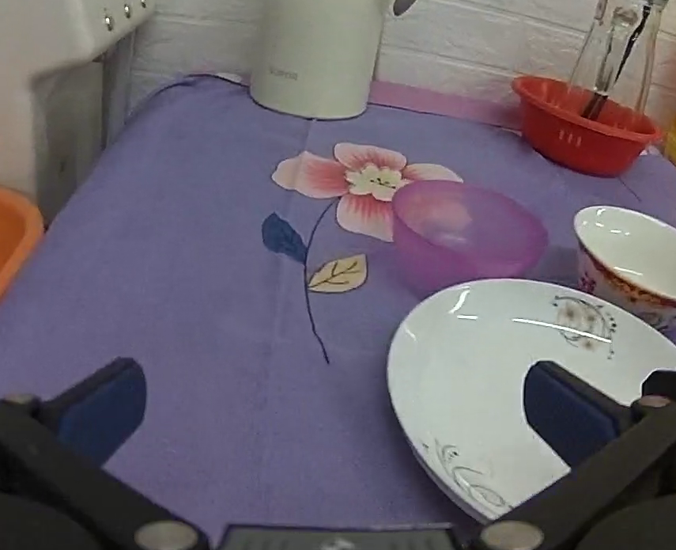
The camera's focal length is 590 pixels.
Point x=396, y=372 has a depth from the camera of 25.8 cm.
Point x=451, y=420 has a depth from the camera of 26.0 cm.
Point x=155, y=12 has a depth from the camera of 65.0 cm.
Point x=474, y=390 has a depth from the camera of 27.9 cm.
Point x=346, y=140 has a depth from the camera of 54.6 cm.
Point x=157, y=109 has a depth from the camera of 53.7 cm.
